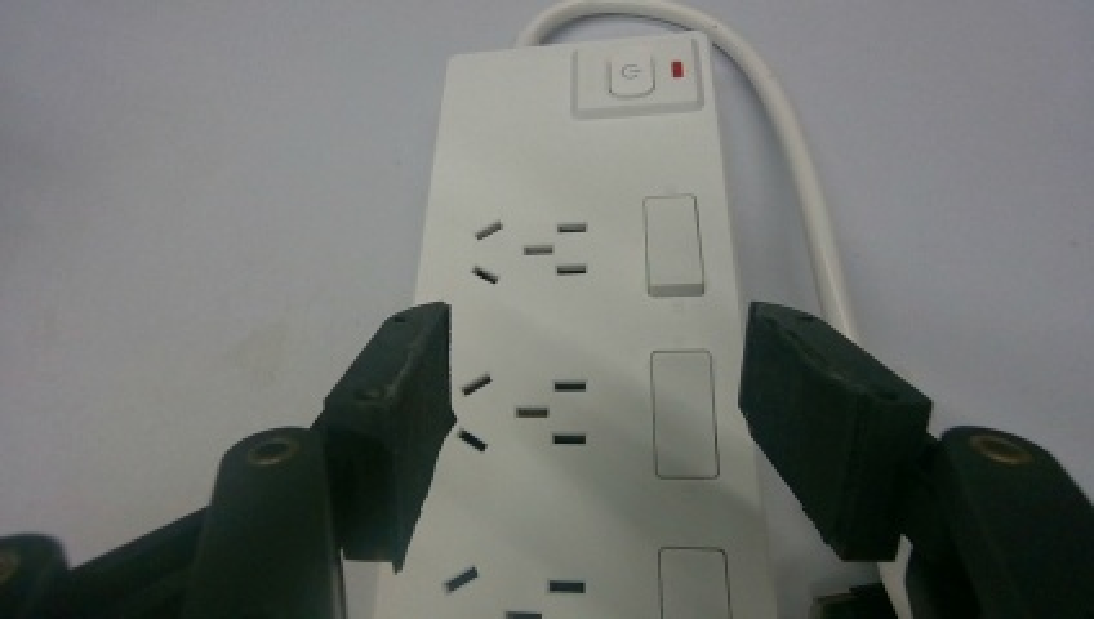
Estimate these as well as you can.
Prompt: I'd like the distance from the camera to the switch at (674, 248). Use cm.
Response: Around 14 cm.

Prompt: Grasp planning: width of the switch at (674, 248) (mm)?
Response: Around 13 mm.

